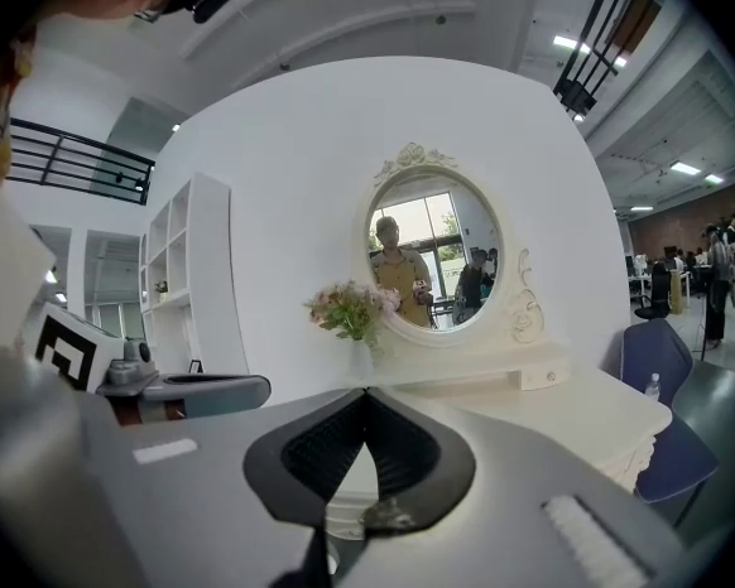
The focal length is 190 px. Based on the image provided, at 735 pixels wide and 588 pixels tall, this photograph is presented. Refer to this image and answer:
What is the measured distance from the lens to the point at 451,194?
576 mm

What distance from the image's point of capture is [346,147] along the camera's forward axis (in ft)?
2.142

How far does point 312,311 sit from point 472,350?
0.523 m

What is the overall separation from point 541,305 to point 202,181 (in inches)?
62.74

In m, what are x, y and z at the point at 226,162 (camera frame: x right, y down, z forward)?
(-0.903, -0.853, 0.909)

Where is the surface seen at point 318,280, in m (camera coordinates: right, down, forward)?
(-0.187, -0.051, 0.718)

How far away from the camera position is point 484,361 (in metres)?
0.519

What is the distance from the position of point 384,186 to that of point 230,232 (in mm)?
891

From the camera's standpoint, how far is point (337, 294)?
0.536m

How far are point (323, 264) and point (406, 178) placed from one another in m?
0.436

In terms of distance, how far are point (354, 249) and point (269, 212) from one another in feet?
1.609

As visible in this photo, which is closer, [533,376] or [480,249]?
[533,376]

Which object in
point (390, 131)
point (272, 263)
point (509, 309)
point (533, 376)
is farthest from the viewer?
point (272, 263)

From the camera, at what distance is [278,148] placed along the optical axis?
2.509 ft

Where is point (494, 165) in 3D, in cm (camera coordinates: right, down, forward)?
(43.2, -43.6, 50.6)

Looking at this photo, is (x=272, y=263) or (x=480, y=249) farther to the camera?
(x=272, y=263)

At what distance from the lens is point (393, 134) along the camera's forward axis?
23.36 inches

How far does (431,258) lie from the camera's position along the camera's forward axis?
60.5cm

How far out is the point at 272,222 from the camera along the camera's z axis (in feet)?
2.593

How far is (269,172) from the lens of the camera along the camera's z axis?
788 mm

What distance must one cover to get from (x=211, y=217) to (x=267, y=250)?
418 mm

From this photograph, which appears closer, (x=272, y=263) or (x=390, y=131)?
(x=390, y=131)

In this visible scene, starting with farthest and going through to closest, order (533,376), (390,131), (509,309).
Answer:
(390,131)
(509,309)
(533,376)
